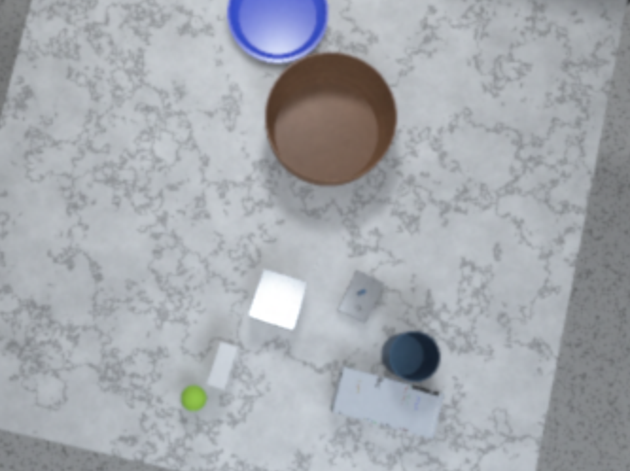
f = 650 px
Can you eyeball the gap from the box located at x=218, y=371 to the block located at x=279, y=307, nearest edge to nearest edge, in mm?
50mm

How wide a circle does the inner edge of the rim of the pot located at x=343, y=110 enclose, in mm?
190mm

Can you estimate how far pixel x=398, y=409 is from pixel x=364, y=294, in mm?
177mm

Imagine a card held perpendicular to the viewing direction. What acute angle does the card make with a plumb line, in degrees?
80 degrees

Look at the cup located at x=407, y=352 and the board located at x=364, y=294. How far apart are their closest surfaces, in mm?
42mm

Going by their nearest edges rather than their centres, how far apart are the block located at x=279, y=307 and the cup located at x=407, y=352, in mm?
139mm

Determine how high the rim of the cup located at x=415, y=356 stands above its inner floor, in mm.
83mm

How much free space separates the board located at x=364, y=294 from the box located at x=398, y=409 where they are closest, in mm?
72mm

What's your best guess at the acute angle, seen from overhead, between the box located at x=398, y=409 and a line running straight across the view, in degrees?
14 degrees

